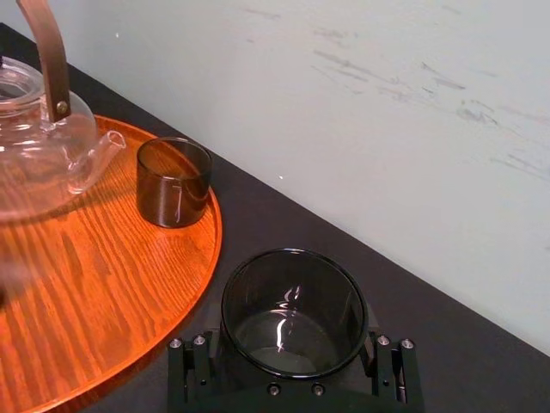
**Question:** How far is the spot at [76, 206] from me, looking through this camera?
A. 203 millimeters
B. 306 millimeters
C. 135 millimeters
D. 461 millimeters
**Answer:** B. 306 millimeters

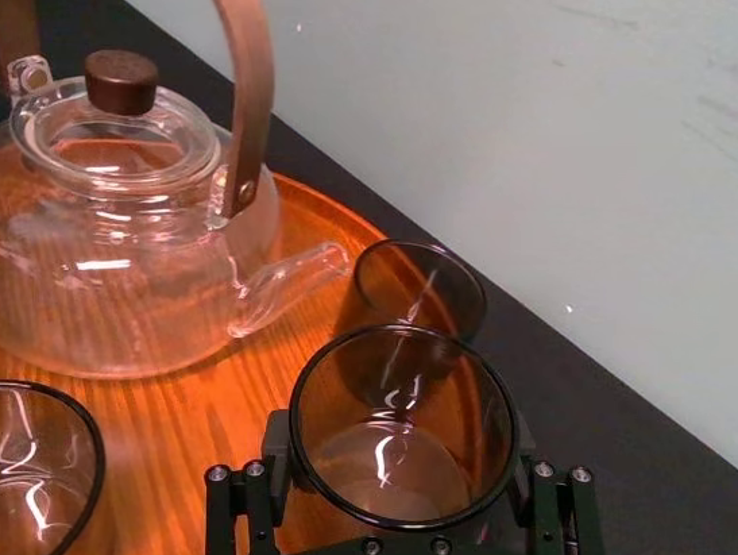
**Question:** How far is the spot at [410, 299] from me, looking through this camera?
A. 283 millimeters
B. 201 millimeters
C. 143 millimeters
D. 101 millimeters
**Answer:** A. 283 millimeters

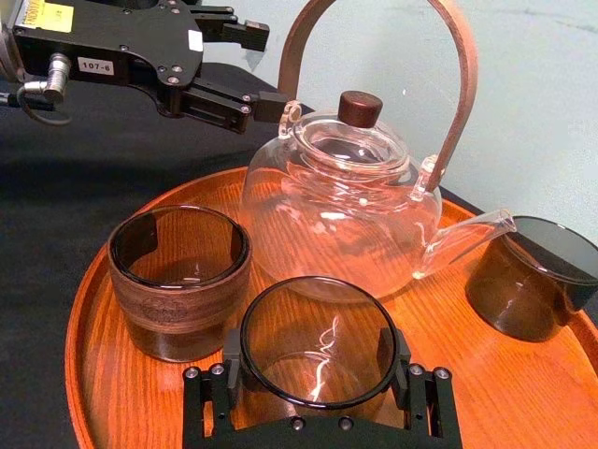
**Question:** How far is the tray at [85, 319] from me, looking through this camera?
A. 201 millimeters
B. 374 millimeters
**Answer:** A. 201 millimeters

